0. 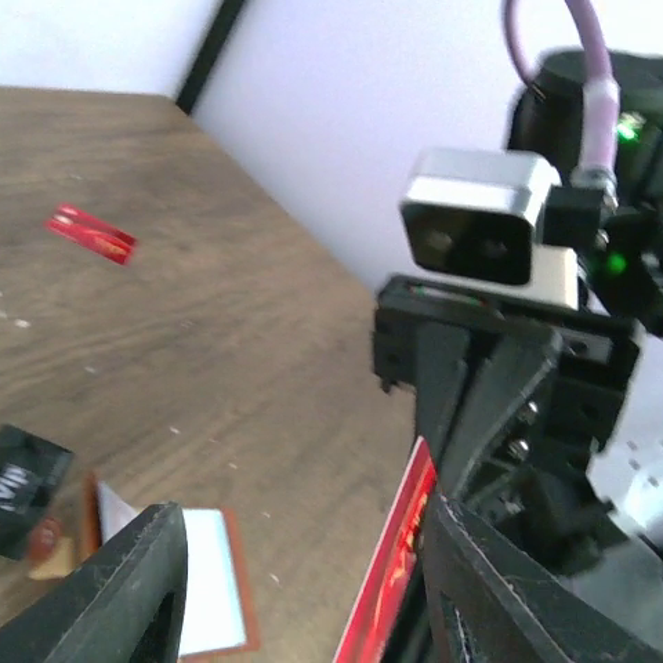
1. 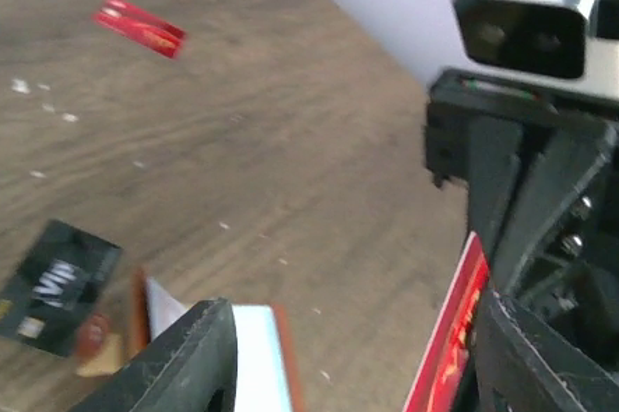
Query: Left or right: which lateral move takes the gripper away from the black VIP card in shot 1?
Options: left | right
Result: right
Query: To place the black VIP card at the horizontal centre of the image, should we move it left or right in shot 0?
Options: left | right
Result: right
